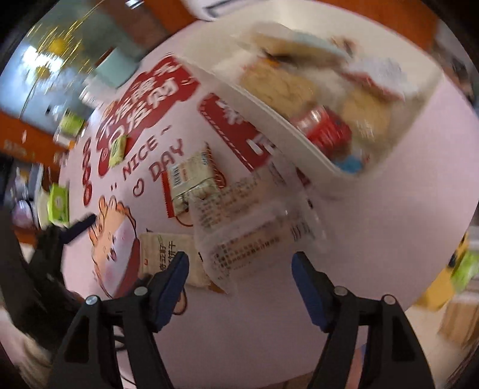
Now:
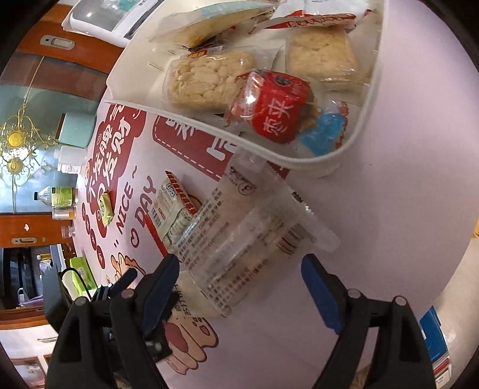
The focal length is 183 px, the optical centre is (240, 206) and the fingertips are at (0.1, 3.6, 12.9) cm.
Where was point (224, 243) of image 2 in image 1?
[248, 215]
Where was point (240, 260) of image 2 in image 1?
[257, 231]
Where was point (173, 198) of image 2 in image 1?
[203, 166]
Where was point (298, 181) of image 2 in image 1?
[313, 194]
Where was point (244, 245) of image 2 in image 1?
[264, 221]
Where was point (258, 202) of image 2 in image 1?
[285, 194]
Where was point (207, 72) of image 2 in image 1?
[281, 84]
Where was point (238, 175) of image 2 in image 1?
[275, 170]
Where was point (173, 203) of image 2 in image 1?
[202, 170]
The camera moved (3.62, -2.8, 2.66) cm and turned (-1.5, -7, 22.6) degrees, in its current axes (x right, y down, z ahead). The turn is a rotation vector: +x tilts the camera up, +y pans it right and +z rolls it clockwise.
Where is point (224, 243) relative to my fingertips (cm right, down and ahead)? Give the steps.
Same point in image 1: (248, 215)
Lens distortion: small
Without the rotation = (248, 215) rotated by (1.5, 7, -22.6) degrees = (272, 202)
Shift in x = 272 - 224 = 48 px
Pixels from centre = 272 - 240 = 32 px
Depth = (focal length * move right - pixels from centre * move ahead) / shift = (183 * 3.62 - 32 * 2.66) / 48 = (662.46 - 85.12) / 48 = 577.34 / 48 = 12.0 cm
Right of the camera = (x - centre x) * depth / focal length = (224 - 240) * 12.0 / 183 = -1.0 cm
Down from the camera = (y - centre y) * depth / focal length = (243 - 206) * 12.0 / 183 = 2.4 cm
From the fingertips = (right, down, depth) - fingertips = (-1.0, 2.4, 12.0) - (0.1, 3.6, 12.9) = (-1.1, -1.2, -0.9) cm
Would the fingertips close on that exact spot? maybe
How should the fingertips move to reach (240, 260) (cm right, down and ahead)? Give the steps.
Same point in image 1: (257, 231)
Lens distortion: small
Without the rotation = (257, 231) rotated by (1.5, 7, -22.6) degrees = (287, 214)
Shift in x = 287 - 240 = 47 px
Pixels from centre = 287 - 240 = 47 px
Depth = (focal length * move right - pixels from centre * move ahead) / shift = (183 * 3.62 - 47 * 2.66) / 47 = (662.46 - 125.02) / 47 = 537.44 / 47 = 11.4 cm
Right of the camera ~ 0.1 cm
Down from the camera ~ 3.5 cm
From the fingertips = (right, down, depth) - fingertips = (0.1, 3.5, 11.4) - (0.1, 3.6, 12.9) = (0.0, -0.1, -1.5) cm
Would the fingertips close on that exact spot? yes
